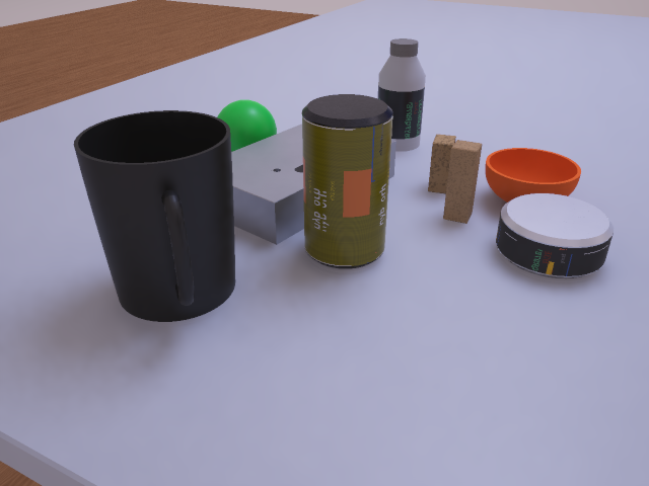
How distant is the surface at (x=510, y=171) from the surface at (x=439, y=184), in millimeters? 74
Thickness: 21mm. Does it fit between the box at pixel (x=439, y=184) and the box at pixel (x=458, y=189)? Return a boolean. true
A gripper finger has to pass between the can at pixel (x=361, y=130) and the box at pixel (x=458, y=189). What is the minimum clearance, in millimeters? 72
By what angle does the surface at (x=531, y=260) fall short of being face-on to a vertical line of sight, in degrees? 90
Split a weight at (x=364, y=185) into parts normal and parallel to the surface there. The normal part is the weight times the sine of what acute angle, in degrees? 0
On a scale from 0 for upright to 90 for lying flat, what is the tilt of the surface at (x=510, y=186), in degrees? 7
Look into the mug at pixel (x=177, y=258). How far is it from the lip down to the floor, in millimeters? 113
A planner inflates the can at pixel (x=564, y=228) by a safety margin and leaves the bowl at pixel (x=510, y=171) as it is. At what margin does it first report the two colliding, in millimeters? 9
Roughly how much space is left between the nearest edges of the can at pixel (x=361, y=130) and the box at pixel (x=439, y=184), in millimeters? 105
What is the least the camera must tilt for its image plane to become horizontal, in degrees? 59
